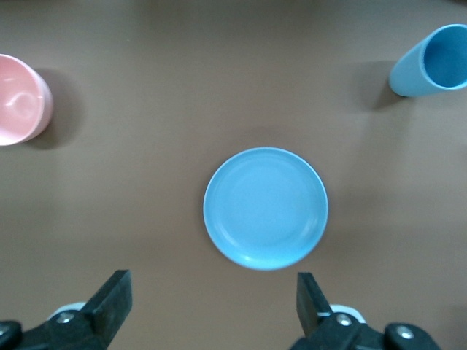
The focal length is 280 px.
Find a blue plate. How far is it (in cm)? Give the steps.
Position in the image: (265, 208)
Endpoints: (203, 208), (327, 208)
Apparent size = 327 - 203 = 124 px
True size ≈ 20.2 cm
Depth = focal length × true size / apparent size = 280 × 20.2 / 124 = 45.6 cm
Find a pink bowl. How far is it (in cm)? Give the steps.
Position in the image: (26, 102)
Endpoints: (26, 65), (26, 140)
Apparent size = 140 - 65 = 75 px
True size ≈ 11.2 cm
Depth = focal length × true size / apparent size = 280 × 11.2 / 75 = 41.8 cm
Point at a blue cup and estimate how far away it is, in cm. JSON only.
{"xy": [433, 67], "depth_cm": 41.8}
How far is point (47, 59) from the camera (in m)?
0.467
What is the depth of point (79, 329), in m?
0.099
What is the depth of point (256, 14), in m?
0.449
